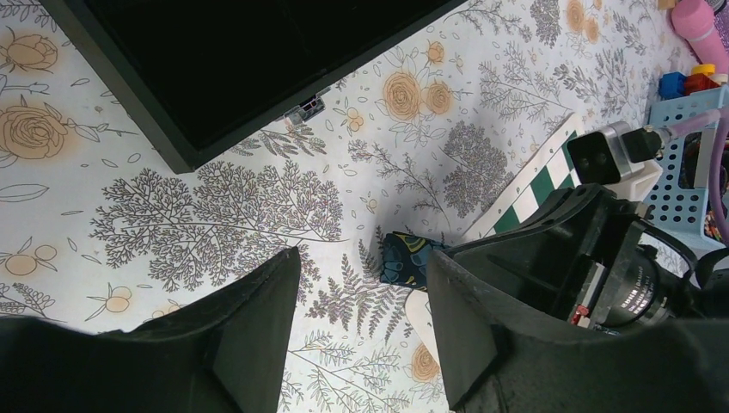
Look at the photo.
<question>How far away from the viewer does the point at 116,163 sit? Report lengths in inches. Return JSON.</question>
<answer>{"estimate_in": 8.0}</answer>
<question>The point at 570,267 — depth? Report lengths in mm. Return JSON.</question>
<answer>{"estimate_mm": 236}</answer>
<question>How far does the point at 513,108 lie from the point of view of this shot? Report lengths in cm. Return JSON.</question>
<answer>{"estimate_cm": 38.5}</answer>
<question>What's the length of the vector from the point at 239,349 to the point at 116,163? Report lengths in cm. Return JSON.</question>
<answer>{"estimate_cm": 17.6}</answer>
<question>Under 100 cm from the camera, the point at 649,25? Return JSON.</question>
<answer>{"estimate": true}</answer>
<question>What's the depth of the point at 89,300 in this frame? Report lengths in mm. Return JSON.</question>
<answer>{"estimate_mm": 201}</answer>
